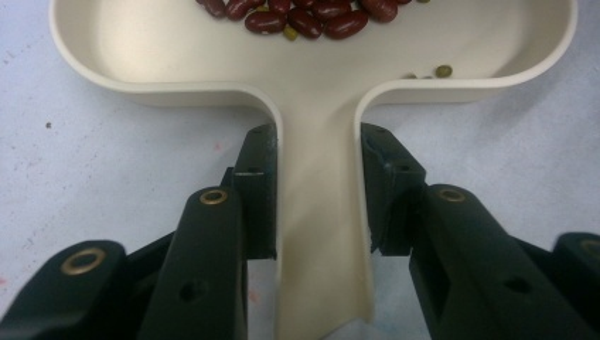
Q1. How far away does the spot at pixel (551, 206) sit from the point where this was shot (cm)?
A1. I'd say 10.5 cm.

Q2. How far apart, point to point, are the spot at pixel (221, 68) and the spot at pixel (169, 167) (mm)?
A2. Just about 40 mm.

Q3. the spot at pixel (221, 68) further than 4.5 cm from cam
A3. yes

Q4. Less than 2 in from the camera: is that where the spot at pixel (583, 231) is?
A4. no

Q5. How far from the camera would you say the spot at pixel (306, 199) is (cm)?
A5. Approximately 9.7 cm.

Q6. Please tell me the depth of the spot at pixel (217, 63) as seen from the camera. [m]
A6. It's roughly 0.107 m from the lens.

